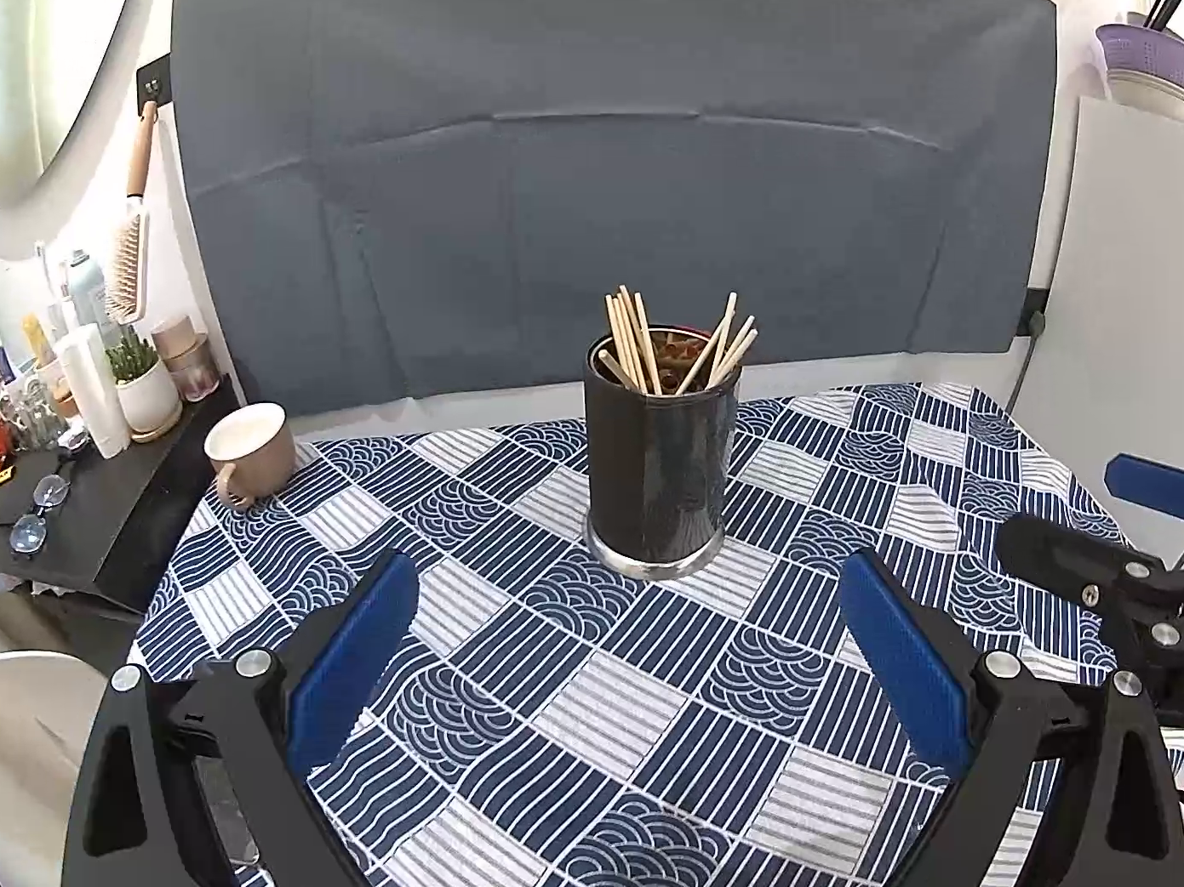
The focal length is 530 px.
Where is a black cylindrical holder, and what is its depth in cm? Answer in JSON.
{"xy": [658, 453], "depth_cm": 33.0}
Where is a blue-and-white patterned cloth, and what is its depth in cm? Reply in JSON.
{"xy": [582, 753], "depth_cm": 26.7}
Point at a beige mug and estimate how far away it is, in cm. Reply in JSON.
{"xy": [251, 449], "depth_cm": 40.7}
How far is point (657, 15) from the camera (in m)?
0.412
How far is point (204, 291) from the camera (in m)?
0.468
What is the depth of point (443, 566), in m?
0.392
